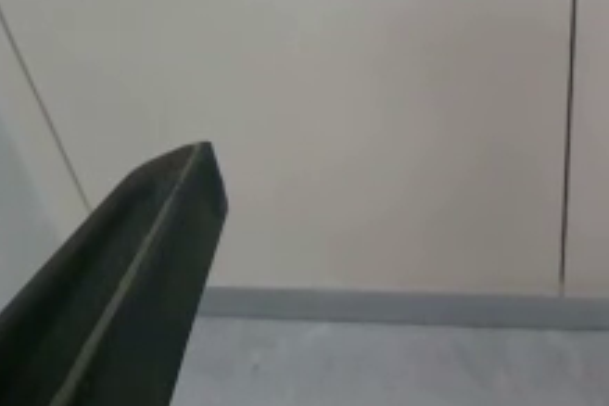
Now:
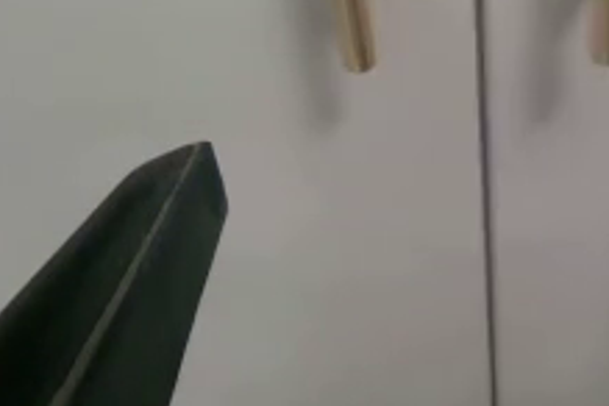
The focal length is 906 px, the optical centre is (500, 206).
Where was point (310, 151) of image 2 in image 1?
out of view
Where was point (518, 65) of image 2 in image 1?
out of view
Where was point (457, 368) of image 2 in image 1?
[547, 54]
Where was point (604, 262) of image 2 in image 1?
out of view
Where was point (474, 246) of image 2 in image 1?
out of view
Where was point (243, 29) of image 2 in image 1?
out of view
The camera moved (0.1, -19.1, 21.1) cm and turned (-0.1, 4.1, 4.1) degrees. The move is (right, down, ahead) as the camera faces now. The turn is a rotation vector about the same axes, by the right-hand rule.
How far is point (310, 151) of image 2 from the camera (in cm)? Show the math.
Match in image 1: out of view, so can't triangulate
Depth ~ 33.4 cm
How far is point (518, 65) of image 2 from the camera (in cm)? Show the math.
Match in image 1: out of view, so can't triangulate
Depth ~ 31.3 cm
